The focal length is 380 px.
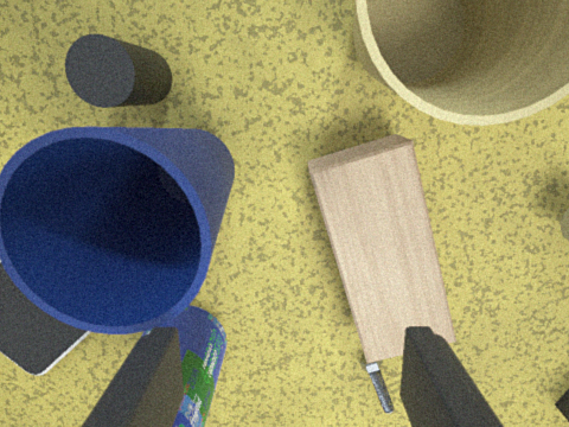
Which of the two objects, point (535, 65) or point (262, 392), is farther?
point (262, 392)

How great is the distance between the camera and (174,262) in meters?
0.16

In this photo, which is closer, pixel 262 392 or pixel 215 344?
pixel 215 344

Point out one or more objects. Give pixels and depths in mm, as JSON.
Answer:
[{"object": "block", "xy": [383, 242], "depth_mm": 199}, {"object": "bolt", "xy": [378, 383], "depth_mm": 254}, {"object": "cup", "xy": [112, 222], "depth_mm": 171}, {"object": "cylinder", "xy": [116, 72], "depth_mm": 162}]

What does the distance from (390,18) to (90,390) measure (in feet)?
1.00

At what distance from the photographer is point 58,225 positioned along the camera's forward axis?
14.1 cm

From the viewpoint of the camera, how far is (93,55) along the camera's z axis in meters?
0.16

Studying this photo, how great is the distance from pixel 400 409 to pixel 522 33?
243 millimetres

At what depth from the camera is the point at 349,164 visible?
18.7 cm

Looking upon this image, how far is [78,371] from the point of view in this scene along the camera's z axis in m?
0.27

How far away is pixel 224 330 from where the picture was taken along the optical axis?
252mm

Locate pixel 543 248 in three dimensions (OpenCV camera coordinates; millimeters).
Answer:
(158, 22, 234)

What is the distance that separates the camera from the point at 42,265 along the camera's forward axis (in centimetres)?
13.0

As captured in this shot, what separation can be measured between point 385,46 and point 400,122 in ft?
0.13

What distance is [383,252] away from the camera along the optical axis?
0.20m

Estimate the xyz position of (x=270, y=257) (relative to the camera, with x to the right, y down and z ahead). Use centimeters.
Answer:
(-0.9, 2.8, 24.1)

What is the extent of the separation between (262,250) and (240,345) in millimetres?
71
